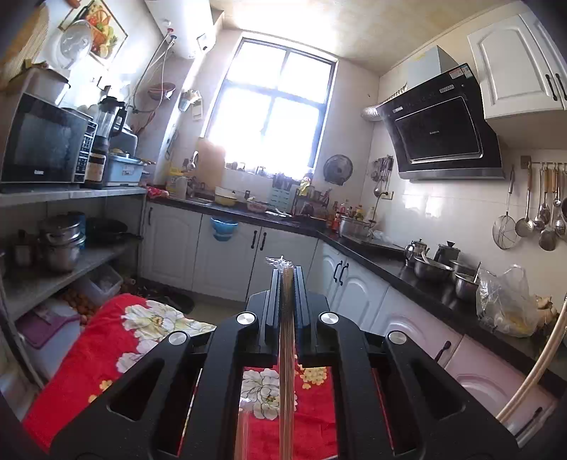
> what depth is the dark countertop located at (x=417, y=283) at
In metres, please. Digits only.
0.630
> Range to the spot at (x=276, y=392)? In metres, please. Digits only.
0.287
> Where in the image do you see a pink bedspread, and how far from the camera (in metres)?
No pink bedspread in view
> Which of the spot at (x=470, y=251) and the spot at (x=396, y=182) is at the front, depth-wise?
spot at (x=470, y=251)
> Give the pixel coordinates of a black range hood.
(x=439, y=131)
